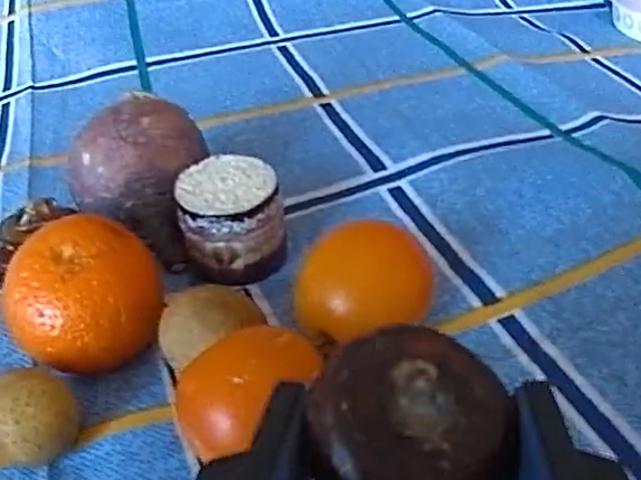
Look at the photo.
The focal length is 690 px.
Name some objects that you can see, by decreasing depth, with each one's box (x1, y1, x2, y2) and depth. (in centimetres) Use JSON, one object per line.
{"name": "small round jar", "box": [175, 154, 287, 285], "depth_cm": 19.4}
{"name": "orange fruit", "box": [294, 219, 435, 343], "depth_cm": 17.4}
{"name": "orange fruit", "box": [0, 214, 163, 375], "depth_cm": 16.2}
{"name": "orange fruit", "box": [175, 324, 322, 462], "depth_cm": 13.9}

